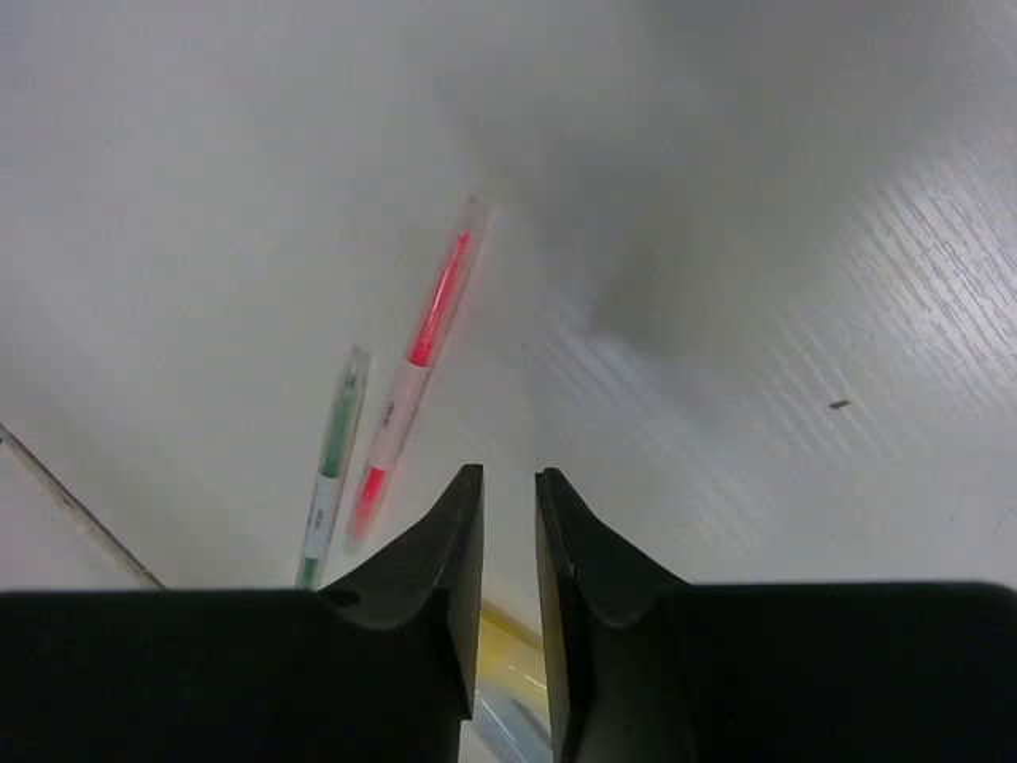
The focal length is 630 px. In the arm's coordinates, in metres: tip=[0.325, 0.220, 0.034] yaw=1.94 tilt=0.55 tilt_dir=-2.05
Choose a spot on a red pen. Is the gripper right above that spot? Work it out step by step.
Red pen: pixel (417, 375)
Where the gripper would land: (570, 393)
Gap right in the picture ≈ -0.051 m
Gap up in the picture ≈ -0.002 m
Picture right, in the arm's axes = (cos(yaw), sin(yaw)) = (cos(1.94), sin(1.94)) = (-0.361, 0.933)
Picture up, in the arm's axes = (-sin(yaw), cos(yaw)) = (-0.933, -0.361)
Move = gap right · picture right + gap up · picture up = -0.051 · (-0.361, 0.933) + (-0.002) · (-0.933, -0.361) = (0.020, -0.047) m
Target = tip + move = (0.325, 0.220) + (0.020, -0.047) = (0.345, 0.173) m
Length of the move = √(0.020² + (-0.047)²) = 0.051 m
Lined up (within 0.02 m)? 0.051 ≥ 0.02, so no
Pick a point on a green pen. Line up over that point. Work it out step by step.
Green pen: pixel (329, 461)
Where the gripper would land: (570, 393)
Gap right in the picture ≈ -0.095 m
Gap up in the picture ≈ -0.046 m
Picture right, in the arm's axes = (cos(yaw), sin(yaw)) = (cos(1.94), sin(1.94)) = (-0.361, 0.933)
Picture up, in the arm's axes = (-sin(yaw), cos(yaw)) = (-0.933, -0.361)
Move = gap right · picture right + gap up · picture up = -0.095 · (-0.361, 0.933) + (-0.046) · (-0.933, -0.361) = (0.077, -0.072) m
Target = tip + move = (0.325, 0.220) + (0.077, -0.072) = (0.402, 0.148) m
Length of the move = √(0.077² + (-0.072)²) = 0.105 m
Lined up to begin with (within 0.02 m)? 0.105 ≥ 0.02, so no
